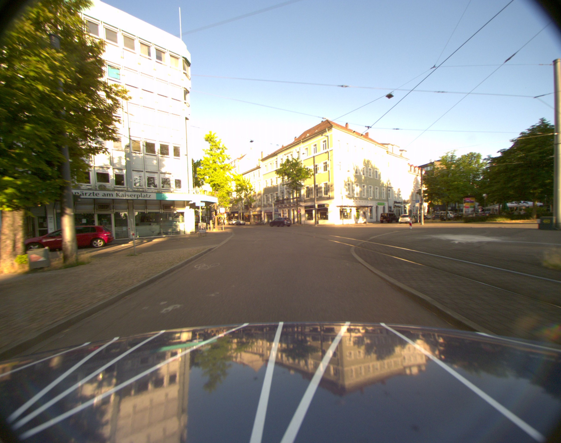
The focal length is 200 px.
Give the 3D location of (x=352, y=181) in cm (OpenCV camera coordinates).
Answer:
(1350, -815, 3776)

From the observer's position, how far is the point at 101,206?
16.2 metres

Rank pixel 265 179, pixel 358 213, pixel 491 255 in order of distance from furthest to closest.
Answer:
pixel 265 179, pixel 358 213, pixel 491 255

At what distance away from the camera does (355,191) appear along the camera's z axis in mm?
38367

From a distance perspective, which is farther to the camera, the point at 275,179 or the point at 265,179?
the point at 265,179

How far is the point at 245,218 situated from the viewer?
6167 centimetres

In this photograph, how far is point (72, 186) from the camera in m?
7.76

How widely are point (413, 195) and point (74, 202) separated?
66934mm

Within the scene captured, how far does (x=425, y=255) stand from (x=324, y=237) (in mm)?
8004

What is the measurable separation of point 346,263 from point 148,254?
32.4ft

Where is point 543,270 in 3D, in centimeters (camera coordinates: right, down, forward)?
(655, 116, 492)

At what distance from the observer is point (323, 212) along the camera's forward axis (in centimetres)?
4465

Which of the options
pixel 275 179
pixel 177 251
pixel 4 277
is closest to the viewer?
pixel 4 277

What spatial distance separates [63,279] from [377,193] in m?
48.5

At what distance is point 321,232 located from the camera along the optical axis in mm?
19011

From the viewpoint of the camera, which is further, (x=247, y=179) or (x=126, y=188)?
(x=247, y=179)

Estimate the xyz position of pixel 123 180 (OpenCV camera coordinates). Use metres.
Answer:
(-16.32, -4.49, 20.37)

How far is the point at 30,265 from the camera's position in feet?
22.9

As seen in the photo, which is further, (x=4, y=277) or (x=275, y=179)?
(x=275, y=179)

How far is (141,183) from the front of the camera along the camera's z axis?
2128 centimetres

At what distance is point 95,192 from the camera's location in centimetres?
1435

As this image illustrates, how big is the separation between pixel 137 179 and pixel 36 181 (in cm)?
1645

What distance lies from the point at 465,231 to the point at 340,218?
69.4 feet
